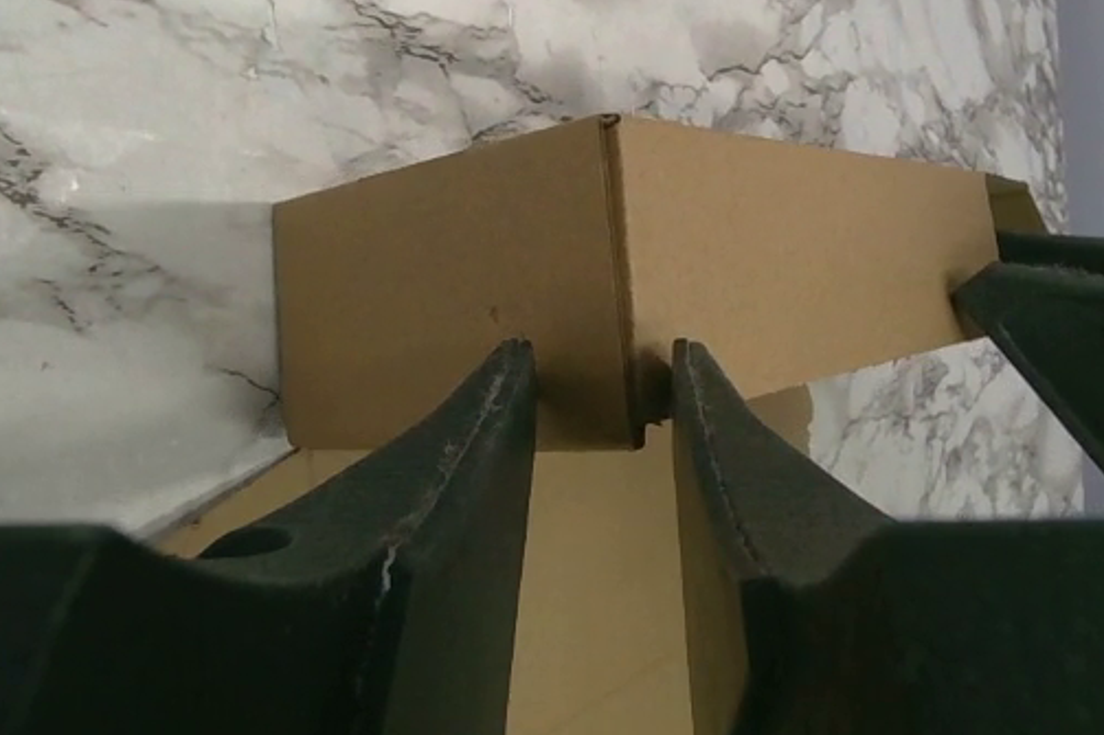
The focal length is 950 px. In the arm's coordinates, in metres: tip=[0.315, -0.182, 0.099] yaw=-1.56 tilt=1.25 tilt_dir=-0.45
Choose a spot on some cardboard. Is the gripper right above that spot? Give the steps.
Cardboard: at (602, 238)
Spot straight below the gripper: (601, 359)
Offset right in the image ≈ -0.006 m
Offset up in the image ≈ 0.018 m
Image right, in the arm's axes = (cos(yaw), sin(yaw)) = (cos(-1.56), sin(-1.56)) = (0.011, -1.000)
Image up, in the arm's axes = (-sin(yaw), cos(yaw)) = (1.000, 0.011)
Move = offset right × image right + offset up × image up = -0.006 × (0.011, -1.000) + 0.018 × (1.000, 0.011) = (0.018, 0.006) m
New position = tip + move = (0.315, -0.182) + (0.018, 0.006) = (0.333, -0.176) m
Distance to move = √(0.018² + 0.006²) = 0.019 m
Lined up (within 0.02 m)? 0.019 < 0.02, so yes
